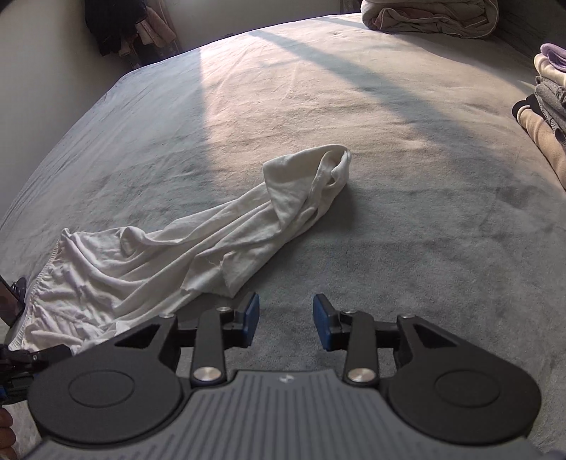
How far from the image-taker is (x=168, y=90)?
65.9 centimetres

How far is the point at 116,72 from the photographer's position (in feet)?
5.651

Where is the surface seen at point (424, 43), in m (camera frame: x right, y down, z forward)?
(0.371, -0.509, 0.485)

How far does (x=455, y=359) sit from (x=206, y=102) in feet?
1.860

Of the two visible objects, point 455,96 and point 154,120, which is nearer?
point 455,96

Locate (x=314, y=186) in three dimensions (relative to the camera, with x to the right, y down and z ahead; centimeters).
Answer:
(2.6, -4.2, 22.5)

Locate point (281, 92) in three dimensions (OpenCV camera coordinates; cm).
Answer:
(-0.6, -25.3, 41.9)

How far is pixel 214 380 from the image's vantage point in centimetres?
5.4

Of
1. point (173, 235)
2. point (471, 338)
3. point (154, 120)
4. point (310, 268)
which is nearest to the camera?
point (471, 338)

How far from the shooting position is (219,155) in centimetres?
33.6

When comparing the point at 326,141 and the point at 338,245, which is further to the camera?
the point at 326,141

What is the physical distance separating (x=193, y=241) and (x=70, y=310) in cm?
19.7

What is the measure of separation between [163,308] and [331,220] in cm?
16.8

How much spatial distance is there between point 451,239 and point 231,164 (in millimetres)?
260

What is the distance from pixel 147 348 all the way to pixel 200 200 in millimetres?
245

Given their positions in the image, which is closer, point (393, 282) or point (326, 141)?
point (393, 282)

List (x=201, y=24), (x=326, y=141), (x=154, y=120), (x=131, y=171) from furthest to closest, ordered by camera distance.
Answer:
1. (x=201, y=24)
2. (x=154, y=120)
3. (x=131, y=171)
4. (x=326, y=141)

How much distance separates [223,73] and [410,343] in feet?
2.394

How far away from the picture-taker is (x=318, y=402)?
0.047 metres

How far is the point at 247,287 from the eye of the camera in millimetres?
206

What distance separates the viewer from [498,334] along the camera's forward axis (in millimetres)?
130

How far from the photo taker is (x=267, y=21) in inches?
67.15

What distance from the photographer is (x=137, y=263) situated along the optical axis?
24.8 centimetres
